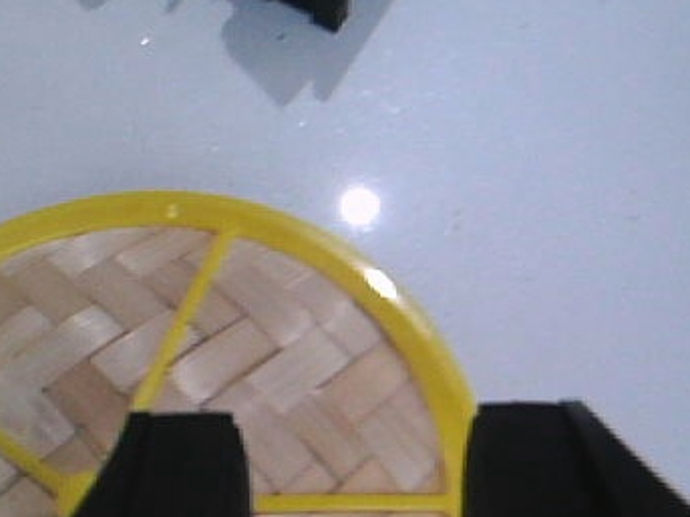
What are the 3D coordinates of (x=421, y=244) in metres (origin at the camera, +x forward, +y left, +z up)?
(0.468, -0.036, 0.007)

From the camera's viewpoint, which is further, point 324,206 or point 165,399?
point 324,206

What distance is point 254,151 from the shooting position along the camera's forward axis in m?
0.48

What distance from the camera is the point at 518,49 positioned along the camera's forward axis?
1.679 feet

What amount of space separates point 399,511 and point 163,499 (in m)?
0.20

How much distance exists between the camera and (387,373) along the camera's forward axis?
0.976ft

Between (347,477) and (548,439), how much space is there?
180 millimetres

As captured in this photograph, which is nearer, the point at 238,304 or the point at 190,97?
the point at 238,304

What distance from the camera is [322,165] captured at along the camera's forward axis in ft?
1.58

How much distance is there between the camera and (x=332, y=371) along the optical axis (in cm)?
29.3

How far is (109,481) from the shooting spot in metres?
0.10

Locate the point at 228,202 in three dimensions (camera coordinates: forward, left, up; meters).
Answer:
(0.320, 0.038, 0.018)

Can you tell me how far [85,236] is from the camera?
309 mm

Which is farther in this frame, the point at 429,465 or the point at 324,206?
the point at 324,206

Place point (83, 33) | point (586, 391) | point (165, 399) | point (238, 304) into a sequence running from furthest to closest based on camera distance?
1. point (83, 33)
2. point (586, 391)
3. point (238, 304)
4. point (165, 399)

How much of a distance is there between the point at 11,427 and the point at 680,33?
40.1 centimetres

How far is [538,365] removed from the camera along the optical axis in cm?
44.8

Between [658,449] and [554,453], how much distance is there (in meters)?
0.35

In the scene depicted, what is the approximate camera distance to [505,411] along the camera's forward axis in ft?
0.38

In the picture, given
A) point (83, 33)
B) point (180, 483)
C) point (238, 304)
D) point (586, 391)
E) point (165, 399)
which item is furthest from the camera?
point (83, 33)

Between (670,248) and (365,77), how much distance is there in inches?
6.75

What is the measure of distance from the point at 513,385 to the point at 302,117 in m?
0.17

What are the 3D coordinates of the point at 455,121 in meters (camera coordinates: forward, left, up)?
(0.494, -0.056, 0.069)
